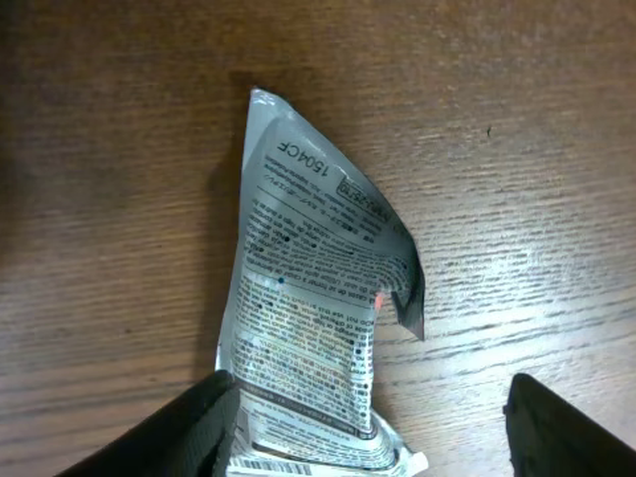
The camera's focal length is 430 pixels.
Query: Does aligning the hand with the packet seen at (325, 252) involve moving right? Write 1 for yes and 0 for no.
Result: 0
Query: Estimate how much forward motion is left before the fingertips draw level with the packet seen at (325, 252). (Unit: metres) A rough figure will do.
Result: Approx. 0.03 m
